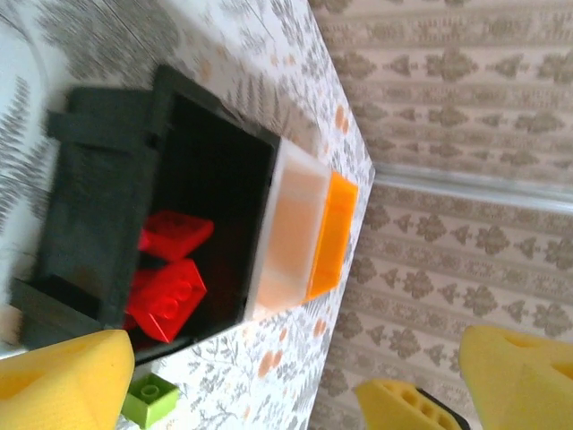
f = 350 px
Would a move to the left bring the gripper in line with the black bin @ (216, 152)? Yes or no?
Yes.
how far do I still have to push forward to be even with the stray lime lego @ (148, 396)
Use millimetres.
110 mm.
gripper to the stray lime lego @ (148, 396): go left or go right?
Left.
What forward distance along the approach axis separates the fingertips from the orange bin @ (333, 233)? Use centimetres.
34.5 cm.
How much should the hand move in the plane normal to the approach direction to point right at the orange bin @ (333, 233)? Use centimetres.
5.6 cm right and 15.6 cm down.
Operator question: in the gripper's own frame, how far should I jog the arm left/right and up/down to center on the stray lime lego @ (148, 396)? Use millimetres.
112 mm left and 171 mm down.
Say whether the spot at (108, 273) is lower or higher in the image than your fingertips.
Higher.
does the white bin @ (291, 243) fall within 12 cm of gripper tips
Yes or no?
No.
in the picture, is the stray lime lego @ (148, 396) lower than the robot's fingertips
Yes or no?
Yes.
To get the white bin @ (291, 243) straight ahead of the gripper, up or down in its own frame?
Down.
